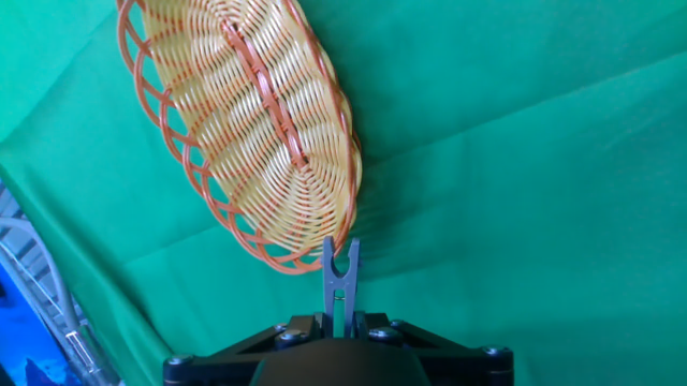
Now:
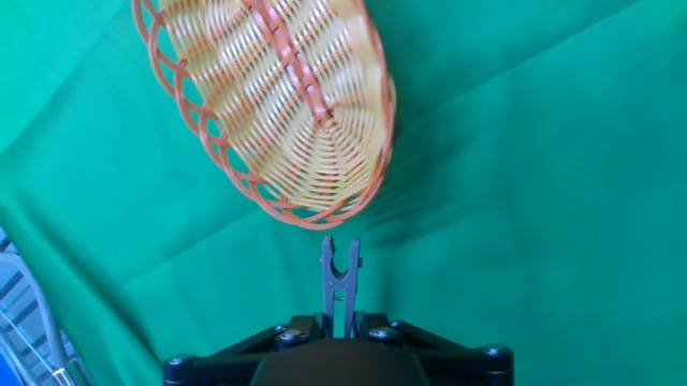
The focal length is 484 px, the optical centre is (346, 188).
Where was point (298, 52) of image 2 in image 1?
[278, 97]
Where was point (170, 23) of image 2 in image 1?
[155, 50]
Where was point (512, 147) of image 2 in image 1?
[474, 219]
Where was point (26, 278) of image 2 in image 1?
[39, 245]
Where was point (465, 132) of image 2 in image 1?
[431, 197]
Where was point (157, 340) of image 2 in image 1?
[155, 316]
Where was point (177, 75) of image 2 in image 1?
[162, 104]
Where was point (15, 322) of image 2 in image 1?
[36, 277]
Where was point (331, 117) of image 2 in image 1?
[306, 163]
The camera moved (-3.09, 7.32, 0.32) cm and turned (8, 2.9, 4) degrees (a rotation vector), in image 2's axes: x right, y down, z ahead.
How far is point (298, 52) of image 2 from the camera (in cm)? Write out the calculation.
In image 1: (278, 97)
Lens distortion: small
Without the rotation = (278, 97) rotated by (-8, -2.9, -4) degrees = (250, 171)
Disparity in y = 171 - 52 = 119 px
Pixels from centre = 171 - 188 = -17 px
Depth = (focal length × move down - pixels from centre × move ahead) / disparity = (484 × 7.32 - (-17) × 0.32) / 119 = (3542.88 - (-5.44)) / 119 = 3548.32 / 119 = 29.8 cm
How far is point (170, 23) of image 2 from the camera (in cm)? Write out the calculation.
In image 1: (155, 50)
Lens distortion: small
Without the rotation = (155, 50) rotated by (-8, -2.9, -4) degrees = (125, 133)
Disparity in y = 133 - 23 = 110 px
Pixels from centre = 133 - 188 = -55 px
Depth = (focal length × move down - pixels from centre × move ahead) / disparity = (484 × 7.32 - (-55) × 0.32) / 110 = (3542.88 - (-17.6)) / 110 = 3560.48 / 110 = 32.4 cm
